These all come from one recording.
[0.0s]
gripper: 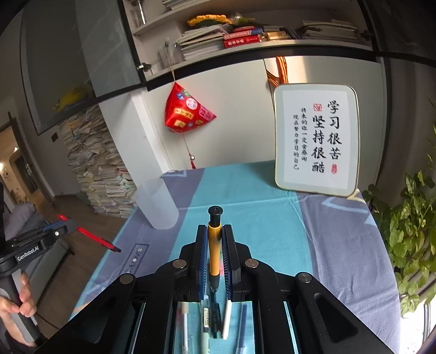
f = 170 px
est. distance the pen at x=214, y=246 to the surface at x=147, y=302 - 2.6 inches
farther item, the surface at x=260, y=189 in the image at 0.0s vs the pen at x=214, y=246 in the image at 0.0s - the surface at x=260, y=189 in the image at 0.0s
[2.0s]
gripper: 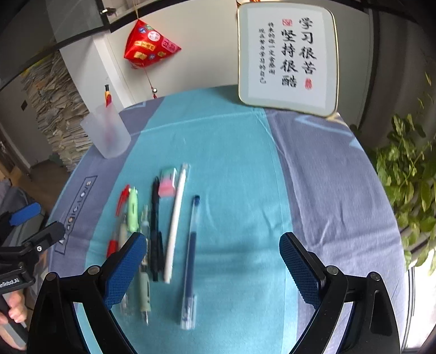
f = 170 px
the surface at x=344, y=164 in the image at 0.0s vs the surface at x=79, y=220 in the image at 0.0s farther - the surface at x=79, y=220 in the image at 0.0s
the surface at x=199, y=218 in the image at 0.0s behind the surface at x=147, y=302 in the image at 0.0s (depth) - 12.8 inches
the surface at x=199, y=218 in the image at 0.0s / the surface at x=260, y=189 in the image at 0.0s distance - 6.2 inches
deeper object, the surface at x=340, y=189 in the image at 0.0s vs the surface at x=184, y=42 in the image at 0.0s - the surface at x=184, y=42 in the image at 0.0s
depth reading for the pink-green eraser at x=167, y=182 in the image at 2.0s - 8.3 inches
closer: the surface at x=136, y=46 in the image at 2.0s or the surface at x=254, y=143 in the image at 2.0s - the surface at x=254, y=143 in the image at 2.0s
